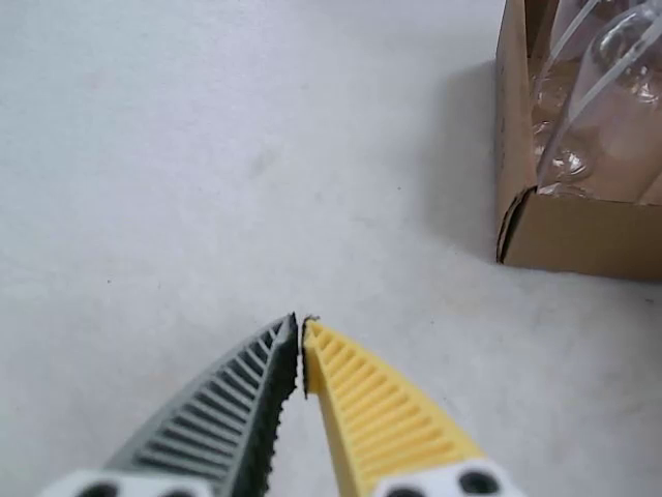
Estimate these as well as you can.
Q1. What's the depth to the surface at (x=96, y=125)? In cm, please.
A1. 30.1

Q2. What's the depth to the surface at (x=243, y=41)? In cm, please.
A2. 33.3

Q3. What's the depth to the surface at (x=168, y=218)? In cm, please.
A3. 24.7

